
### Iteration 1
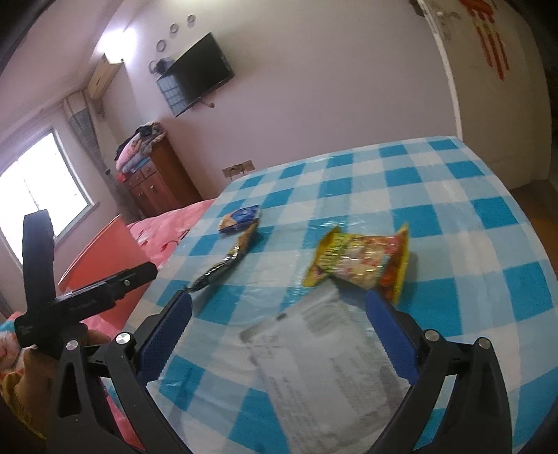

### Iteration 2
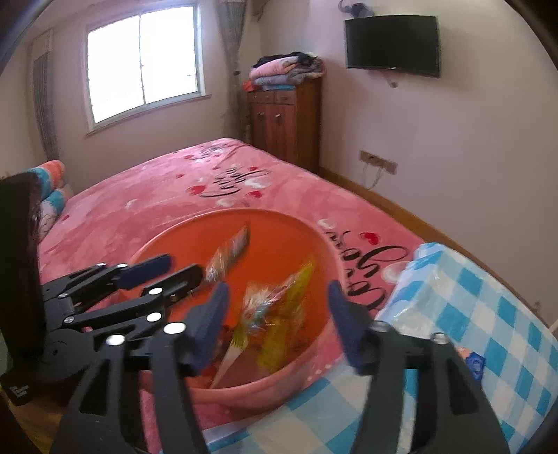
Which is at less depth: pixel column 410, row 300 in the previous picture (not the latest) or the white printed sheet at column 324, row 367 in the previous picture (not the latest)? the white printed sheet at column 324, row 367 in the previous picture (not the latest)
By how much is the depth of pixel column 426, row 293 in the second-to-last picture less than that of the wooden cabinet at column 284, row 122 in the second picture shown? 166 cm
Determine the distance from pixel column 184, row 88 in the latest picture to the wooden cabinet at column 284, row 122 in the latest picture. 136 cm
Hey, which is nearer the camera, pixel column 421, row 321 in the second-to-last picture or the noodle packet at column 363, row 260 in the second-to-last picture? pixel column 421, row 321 in the second-to-last picture
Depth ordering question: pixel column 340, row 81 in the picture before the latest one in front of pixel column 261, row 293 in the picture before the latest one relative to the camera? no
